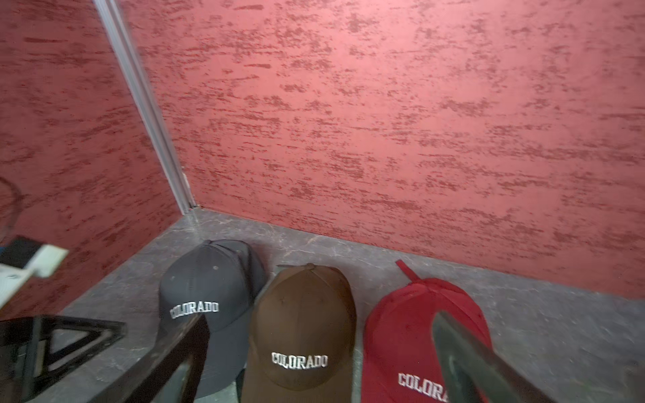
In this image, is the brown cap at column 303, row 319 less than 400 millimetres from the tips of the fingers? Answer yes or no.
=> yes
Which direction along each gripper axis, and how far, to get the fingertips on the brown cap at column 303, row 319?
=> left 27 millimetres; down 193 millimetres; forward 147 millimetres
